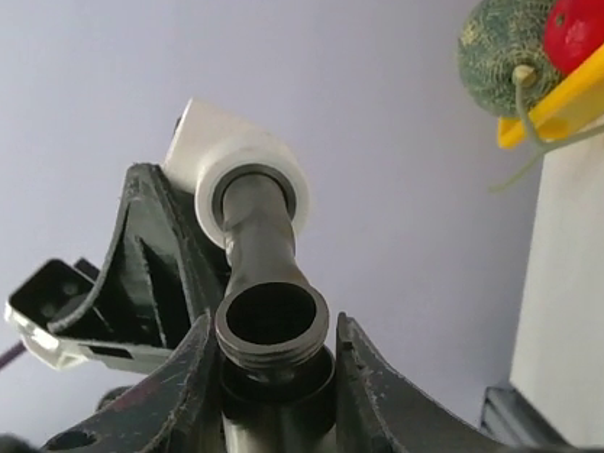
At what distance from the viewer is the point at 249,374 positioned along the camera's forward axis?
11.3 cm

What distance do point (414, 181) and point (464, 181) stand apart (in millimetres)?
60

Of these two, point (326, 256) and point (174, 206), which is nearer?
point (174, 206)

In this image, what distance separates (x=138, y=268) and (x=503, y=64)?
14.75 inches

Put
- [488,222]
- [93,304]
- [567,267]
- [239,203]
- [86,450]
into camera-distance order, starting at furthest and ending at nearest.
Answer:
[488,222], [567,267], [93,304], [239,203], [86,450]

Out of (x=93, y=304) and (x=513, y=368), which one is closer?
(x=93, y=304)

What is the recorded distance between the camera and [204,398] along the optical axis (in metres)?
0.089

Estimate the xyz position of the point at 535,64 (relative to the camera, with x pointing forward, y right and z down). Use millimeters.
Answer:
(471, 192, -133)

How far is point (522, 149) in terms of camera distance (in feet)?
2.254

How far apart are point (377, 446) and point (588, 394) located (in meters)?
0.448

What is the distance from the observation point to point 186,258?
0.702 feet

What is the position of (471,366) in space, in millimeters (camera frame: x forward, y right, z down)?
(705, 213, 177)

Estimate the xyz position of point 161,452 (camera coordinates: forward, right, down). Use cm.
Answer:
(6.6, -1.7, 2.7)

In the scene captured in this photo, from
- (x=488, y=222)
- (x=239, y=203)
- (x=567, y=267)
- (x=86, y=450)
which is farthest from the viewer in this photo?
(x=488, y=222)

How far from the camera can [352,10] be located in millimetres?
693

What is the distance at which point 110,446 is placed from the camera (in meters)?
0.068

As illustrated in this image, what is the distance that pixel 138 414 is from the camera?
82 mm

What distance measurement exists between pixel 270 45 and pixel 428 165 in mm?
241

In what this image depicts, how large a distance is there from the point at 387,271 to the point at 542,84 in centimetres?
30.1

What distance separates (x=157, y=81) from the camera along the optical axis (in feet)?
2.321

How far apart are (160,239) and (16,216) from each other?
1.940ft

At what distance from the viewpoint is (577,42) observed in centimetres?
40.6

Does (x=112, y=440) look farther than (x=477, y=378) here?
No
